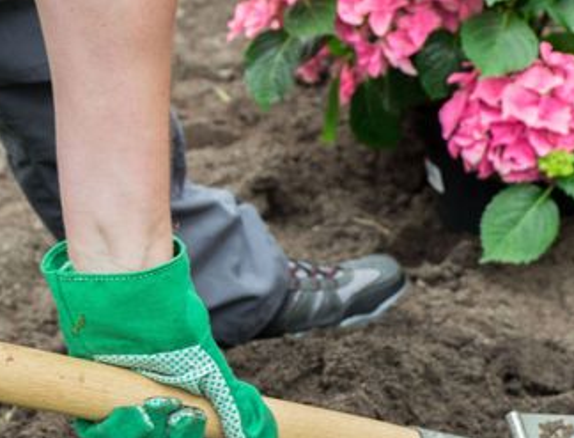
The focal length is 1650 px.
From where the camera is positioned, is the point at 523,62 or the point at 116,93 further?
the point at 523,62

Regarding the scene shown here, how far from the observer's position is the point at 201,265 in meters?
2.80

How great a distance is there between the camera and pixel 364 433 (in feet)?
7.05

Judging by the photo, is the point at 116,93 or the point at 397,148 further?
the point at 397,148

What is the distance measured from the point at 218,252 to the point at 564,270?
734 millimetres

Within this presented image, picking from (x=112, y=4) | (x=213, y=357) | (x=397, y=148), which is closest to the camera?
(x=112, y=4)

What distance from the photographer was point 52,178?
264 centimetres

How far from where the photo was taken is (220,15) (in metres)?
4.38

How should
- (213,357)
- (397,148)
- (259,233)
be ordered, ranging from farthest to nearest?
(397,148) > (259,233) > (213,357)

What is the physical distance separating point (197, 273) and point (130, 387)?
87cm

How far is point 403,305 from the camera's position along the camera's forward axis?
305 centimetres

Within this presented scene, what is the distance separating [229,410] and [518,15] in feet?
4.36

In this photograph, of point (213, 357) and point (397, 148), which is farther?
point (397, 148)

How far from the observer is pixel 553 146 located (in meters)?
3.05

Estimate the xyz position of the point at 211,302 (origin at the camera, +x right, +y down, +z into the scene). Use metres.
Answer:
(-0.13, 0.14, 2.85)

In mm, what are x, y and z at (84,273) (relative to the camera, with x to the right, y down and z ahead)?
(-220, 59, 1815)

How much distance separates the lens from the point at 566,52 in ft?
10.4

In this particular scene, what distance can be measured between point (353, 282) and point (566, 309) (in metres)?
0.41

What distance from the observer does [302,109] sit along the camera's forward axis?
385 centimetres

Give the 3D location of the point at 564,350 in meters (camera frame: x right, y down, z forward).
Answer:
(0.49, 0.23, 2.90)

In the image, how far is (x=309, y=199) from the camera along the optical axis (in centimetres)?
352

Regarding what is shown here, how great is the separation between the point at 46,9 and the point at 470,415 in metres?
1.30

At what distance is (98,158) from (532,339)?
4.55 ft
